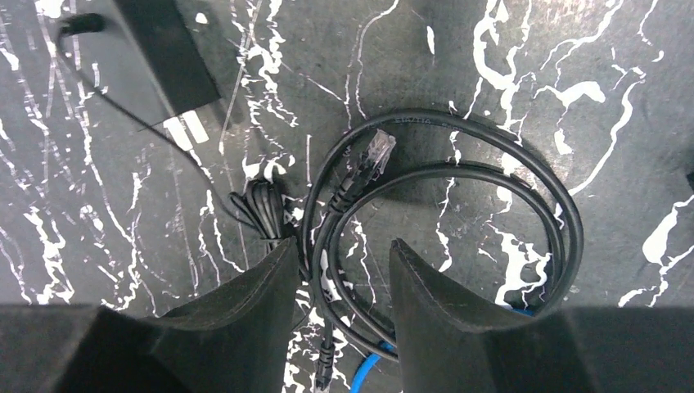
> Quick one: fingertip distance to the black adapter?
Around 10.6 centimetres.
